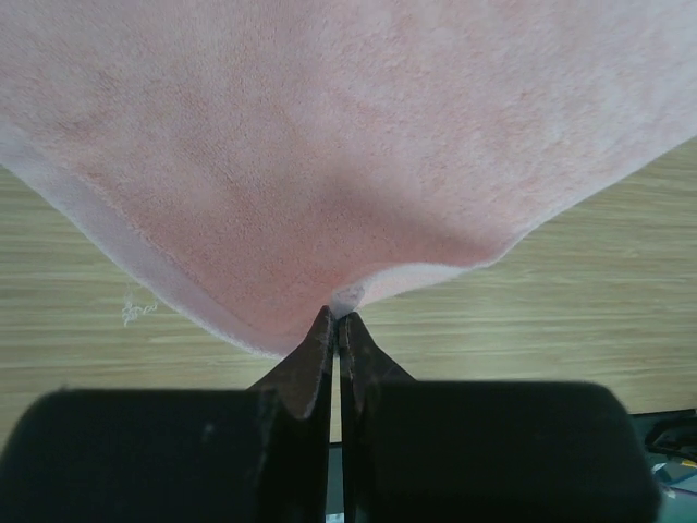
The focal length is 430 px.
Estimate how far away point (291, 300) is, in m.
0.24
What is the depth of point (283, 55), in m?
0.17
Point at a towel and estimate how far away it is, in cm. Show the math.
Position in the image: (274, 158)
Endpoints: (21, 178), (621, 178)
Span in pixels = 621 - 21 = 600 px
Physical span ≈ 30.5 cm
Distance from the camera = focal length * physical span / span in pixels = 430 * 30.5 / 600 = 21.9 cm
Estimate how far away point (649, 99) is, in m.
0.22
